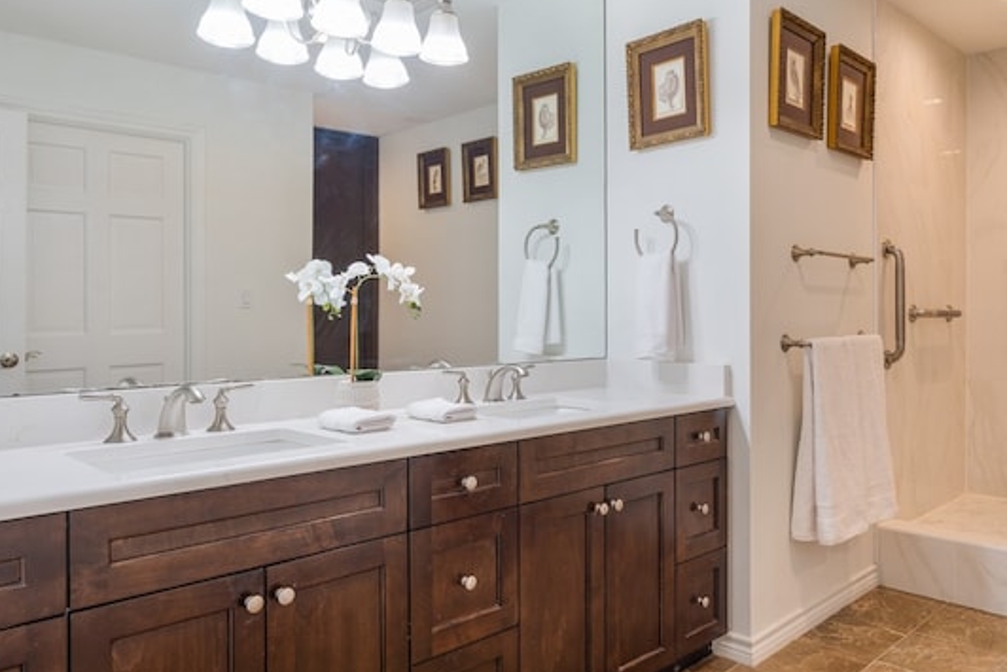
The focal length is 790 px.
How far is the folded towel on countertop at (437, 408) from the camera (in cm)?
197.8
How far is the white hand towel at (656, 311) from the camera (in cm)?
247.1
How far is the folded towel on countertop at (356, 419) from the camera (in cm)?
179.7
